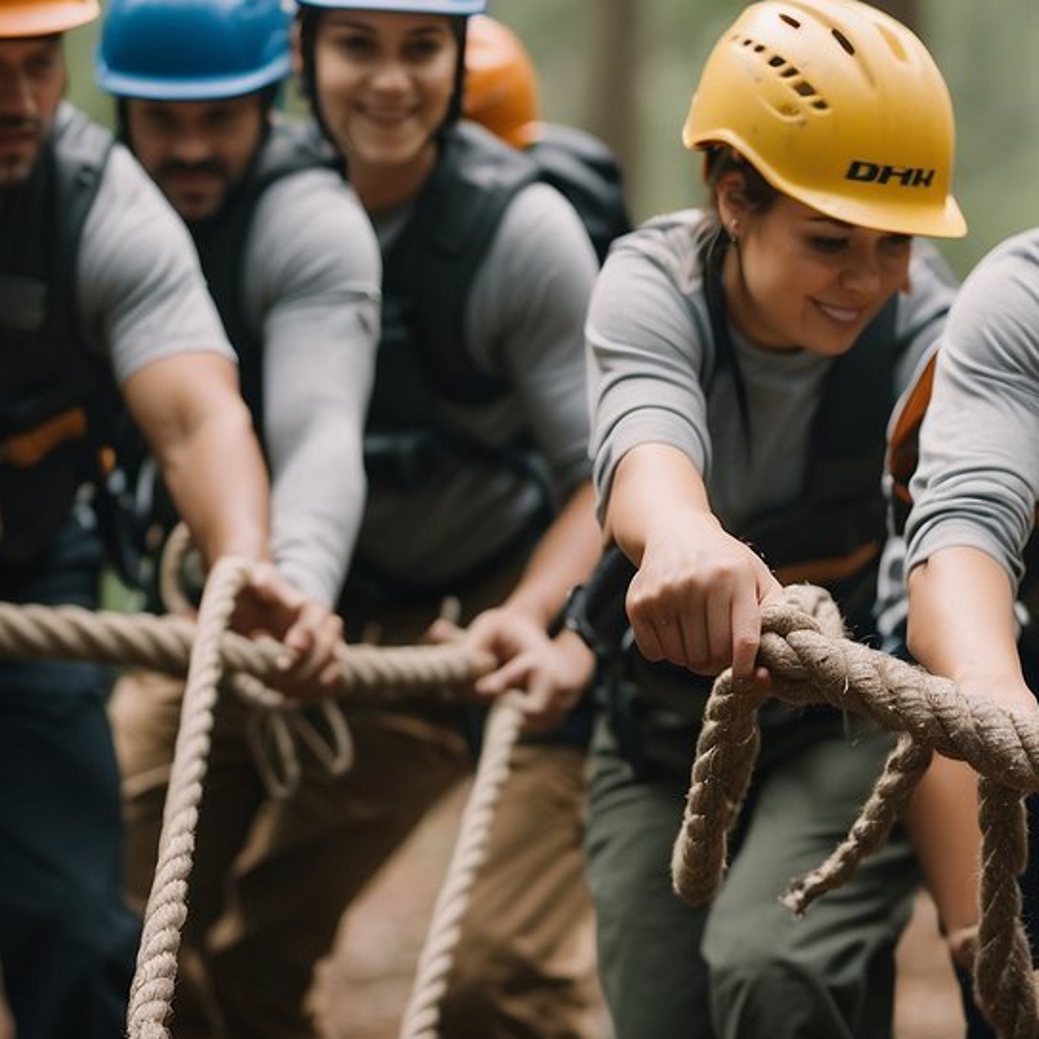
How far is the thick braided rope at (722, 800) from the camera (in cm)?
279.9
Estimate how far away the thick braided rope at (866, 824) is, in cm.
273.2
